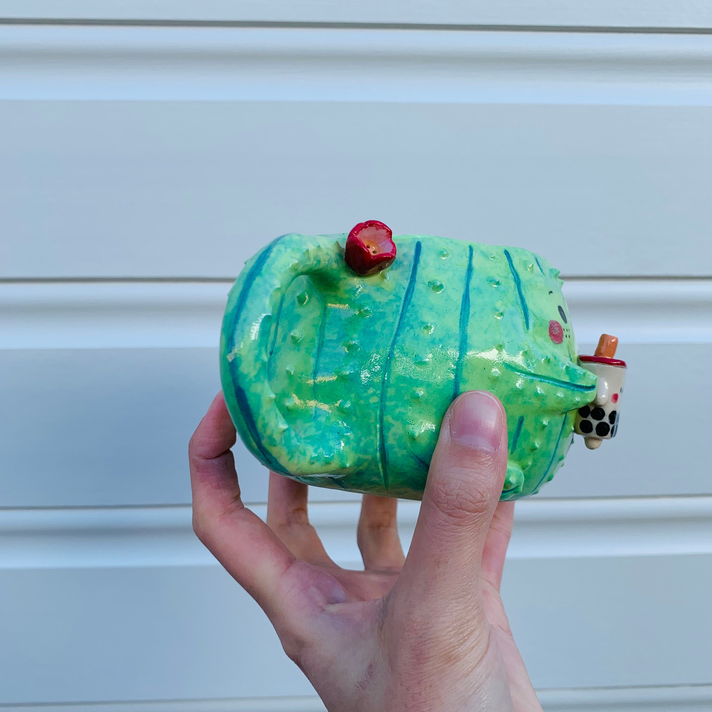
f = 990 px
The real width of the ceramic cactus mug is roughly seven centimetres.
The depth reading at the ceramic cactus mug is twenty-seven centimetres.
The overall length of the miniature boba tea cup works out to four centimetres.
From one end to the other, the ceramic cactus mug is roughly eleven centimetres.
